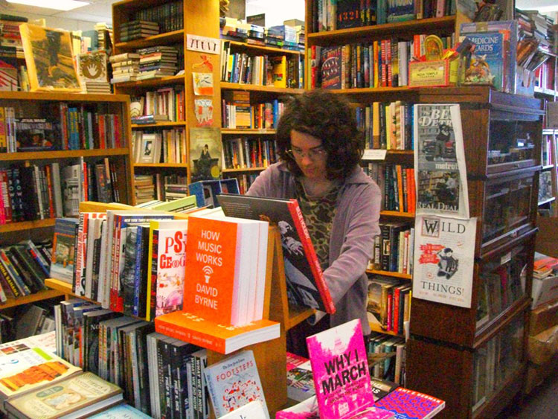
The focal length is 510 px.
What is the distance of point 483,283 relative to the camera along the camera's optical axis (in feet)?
7.69

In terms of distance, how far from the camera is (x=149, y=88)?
4590 millimetres

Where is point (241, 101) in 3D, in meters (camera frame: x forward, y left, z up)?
(4.44, 0.32, 0.93)

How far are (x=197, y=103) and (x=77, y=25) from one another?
6.16 meters

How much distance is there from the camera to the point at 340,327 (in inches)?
46.3

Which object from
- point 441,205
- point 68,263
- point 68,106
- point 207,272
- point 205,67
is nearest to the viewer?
point 207,272

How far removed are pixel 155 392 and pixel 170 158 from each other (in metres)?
3.15

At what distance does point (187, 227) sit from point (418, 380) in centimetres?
162

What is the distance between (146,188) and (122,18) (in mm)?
1536

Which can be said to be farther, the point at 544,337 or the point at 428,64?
the point at 544,337

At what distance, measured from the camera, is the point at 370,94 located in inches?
132

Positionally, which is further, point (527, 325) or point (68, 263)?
point (527, 325)

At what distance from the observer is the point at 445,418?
92.6 inches

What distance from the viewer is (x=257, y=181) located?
6.57 feet

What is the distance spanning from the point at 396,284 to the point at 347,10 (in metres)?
1.72

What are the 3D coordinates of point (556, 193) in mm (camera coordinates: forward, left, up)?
(4539, -2453, 144)

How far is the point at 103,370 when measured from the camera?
4.98 feet

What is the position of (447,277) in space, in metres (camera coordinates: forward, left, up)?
(2.27, -0.74, -0.30)

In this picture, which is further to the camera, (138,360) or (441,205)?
(441,205)

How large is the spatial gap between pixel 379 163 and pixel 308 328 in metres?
1.57

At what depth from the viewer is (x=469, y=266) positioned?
7.22 ft

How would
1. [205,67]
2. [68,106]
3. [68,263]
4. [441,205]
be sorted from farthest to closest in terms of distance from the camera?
[205,67] → [68,106] → [441,205] → [68,263]

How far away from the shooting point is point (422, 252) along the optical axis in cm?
235
